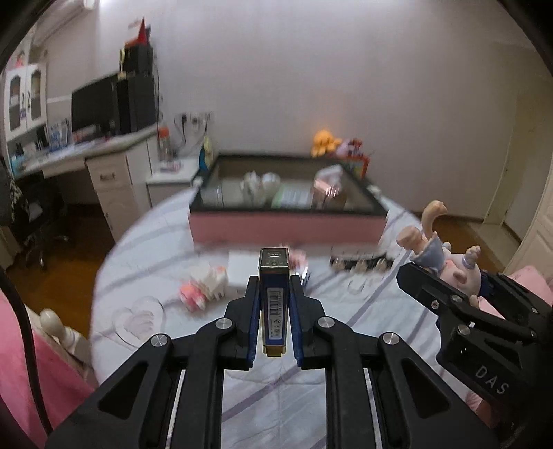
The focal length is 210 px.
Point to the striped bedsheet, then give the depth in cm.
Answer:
[173,311], 18.6 cm

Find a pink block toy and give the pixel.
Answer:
(204, 287)

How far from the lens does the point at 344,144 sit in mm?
1213

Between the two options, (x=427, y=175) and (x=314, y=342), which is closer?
(x=314, y=342)

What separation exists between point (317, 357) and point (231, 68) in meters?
1.46

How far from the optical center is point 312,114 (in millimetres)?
1251

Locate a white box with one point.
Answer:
(244, 268)

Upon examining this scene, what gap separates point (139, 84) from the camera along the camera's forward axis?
830 mm

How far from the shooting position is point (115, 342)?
142 mm

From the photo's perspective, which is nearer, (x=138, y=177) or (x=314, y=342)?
(x=314, y=342)

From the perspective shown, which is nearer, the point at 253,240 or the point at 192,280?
the point at 192,280

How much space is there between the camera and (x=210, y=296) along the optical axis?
19.4 centimetres

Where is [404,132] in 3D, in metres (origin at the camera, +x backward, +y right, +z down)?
(-1.301, 1.032, -0.743)

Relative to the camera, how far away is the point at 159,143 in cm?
117.1

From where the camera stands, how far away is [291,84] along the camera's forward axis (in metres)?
1.13

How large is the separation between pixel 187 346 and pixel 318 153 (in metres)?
1.32

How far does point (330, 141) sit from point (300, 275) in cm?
120.0

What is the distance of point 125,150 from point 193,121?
0.55 meters

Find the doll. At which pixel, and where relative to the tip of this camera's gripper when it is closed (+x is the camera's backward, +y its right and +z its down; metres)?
(439, 256), offset (0.031, 0.103, -0.017)

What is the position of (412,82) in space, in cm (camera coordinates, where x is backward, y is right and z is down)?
(-105.7, 106.3, -110.1)

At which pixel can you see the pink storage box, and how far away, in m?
(287, 230), 0.274 m

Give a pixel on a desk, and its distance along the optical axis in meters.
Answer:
(104,166), 0.823 meters

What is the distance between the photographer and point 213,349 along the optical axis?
6.1 centimetres
